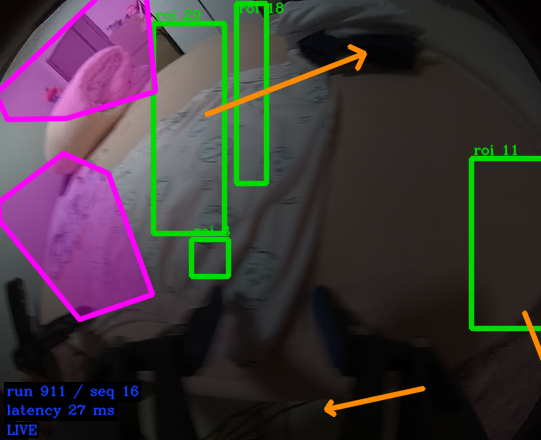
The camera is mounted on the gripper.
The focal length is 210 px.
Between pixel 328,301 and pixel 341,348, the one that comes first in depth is pixel 341,348.
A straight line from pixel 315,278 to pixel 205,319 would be 6 cm long.
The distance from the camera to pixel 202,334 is 7 cm.
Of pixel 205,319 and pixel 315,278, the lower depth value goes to pixel 205,319.
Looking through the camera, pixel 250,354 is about 10 cm away.
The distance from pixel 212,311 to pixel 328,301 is 5 cm.
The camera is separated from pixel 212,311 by 9 cm.
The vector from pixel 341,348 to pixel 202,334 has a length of 5 cm.
